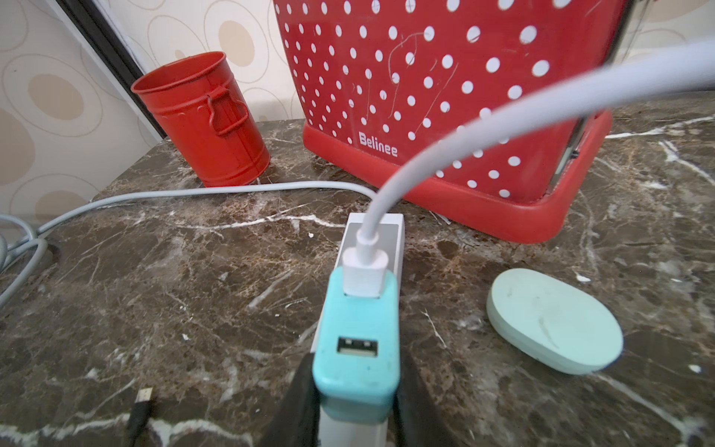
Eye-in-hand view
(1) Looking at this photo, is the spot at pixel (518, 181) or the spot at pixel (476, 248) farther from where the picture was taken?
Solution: the spot at pixel (476, 248)
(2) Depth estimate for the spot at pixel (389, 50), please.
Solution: about 0.158 metres
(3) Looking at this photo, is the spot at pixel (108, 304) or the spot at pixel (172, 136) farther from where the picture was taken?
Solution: the spot at pixel (172, 136)
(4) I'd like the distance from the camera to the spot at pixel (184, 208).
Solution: about 0.301 metres
